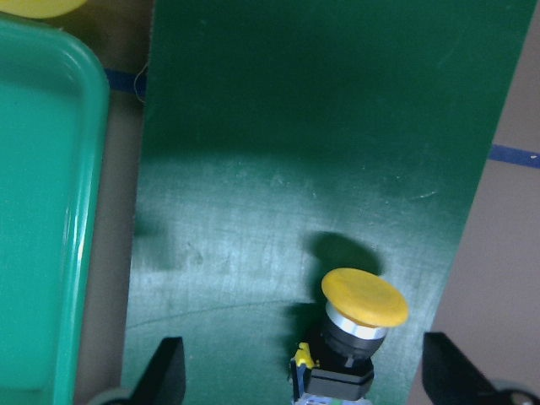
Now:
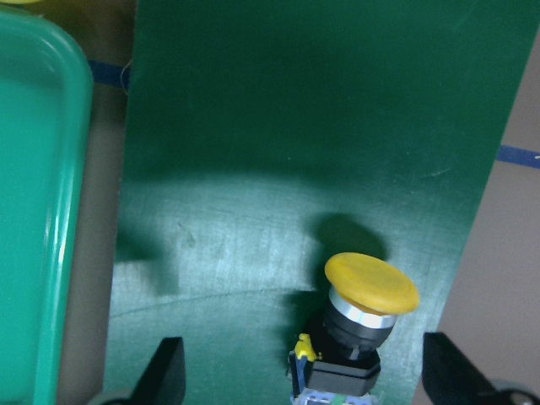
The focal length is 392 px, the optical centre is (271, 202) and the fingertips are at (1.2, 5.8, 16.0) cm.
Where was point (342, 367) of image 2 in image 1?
[338, 374]
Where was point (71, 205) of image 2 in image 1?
[89, 204]
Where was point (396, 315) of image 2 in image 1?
[388, 327]
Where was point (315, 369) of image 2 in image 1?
[313, 375]
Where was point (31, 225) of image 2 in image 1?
[51, 224]
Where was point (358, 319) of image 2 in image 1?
[351, 331]
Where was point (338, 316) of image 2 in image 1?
[334, 328]
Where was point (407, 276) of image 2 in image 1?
[398, 290]
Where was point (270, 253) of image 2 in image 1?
[272, 269]
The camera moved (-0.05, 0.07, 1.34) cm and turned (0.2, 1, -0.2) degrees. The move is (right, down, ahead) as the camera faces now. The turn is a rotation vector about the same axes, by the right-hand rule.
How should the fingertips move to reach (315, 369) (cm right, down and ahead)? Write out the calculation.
Same point in image 1: (313, 375)
Lens distortion: small
Without the rotation = (313, 375) rotated by (-0.2, -1, 0.2) degrees = (306, 376)
Disparity in x = 306 − 315 = -9 px, too small to triangulate
Depth ≈ 16.4 cm
Right of the camera = (x − centre x) × depth / focal length = (315 − 271) × 16.4 / 392 = 1.8 cm
Down from the camera = (y − centre y) × depth / focal length = (369 − 202) × 16.4 / 392 = 7.0 cm
From the fingertips = (right, down, depth) − fingertips = (1.8, 7.0, 16.4) − (1.2, 5.8, 16.0) = (0.6, 1.2, 0.4) cm
Between the fingers? maybe
